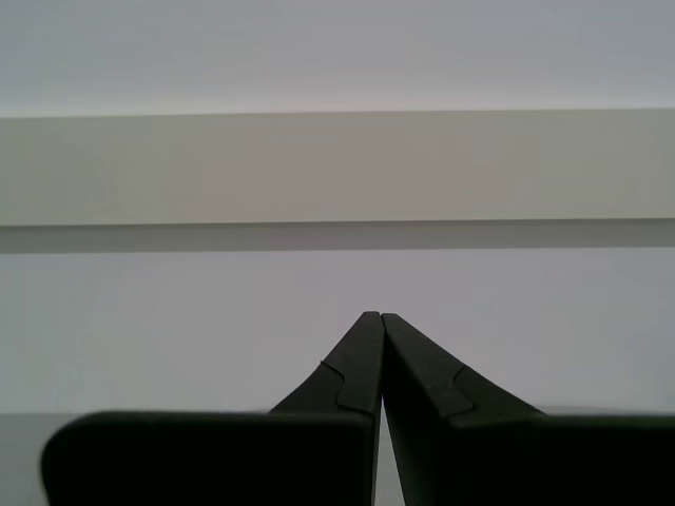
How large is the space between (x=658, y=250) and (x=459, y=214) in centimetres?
26.3

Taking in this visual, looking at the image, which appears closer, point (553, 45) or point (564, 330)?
point (553, 45)

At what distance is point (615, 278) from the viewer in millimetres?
508

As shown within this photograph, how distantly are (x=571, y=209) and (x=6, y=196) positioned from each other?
2.090 feet

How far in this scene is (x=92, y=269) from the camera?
0.52 meters

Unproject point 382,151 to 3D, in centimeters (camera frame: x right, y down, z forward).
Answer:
(4.0, -10.9, 42.8)

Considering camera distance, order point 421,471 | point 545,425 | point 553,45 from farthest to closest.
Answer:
point 553,45 → point 421,471 → point 545,425

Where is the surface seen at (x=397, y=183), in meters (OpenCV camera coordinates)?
(0.057, -0.077, 0.444)

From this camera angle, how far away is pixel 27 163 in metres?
0.44

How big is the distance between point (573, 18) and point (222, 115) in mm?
370

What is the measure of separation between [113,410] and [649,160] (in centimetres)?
73.7

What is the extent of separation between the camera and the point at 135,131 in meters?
0.42

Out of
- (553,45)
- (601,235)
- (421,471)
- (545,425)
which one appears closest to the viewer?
(545,425)

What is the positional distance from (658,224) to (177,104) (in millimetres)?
577

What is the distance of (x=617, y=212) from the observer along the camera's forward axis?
0.46 meters

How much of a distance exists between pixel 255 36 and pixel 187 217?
210 mm

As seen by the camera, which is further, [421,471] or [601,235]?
[601,235]

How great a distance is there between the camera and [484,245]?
0.50 meters

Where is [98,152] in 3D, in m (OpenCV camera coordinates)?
(-0.264, -0.110, 0.434)

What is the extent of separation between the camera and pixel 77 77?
0.44 m

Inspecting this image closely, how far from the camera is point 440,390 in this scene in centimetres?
6.4

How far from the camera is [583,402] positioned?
1.806ft

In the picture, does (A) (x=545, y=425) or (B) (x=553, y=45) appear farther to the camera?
(B) (x=553, y=45)
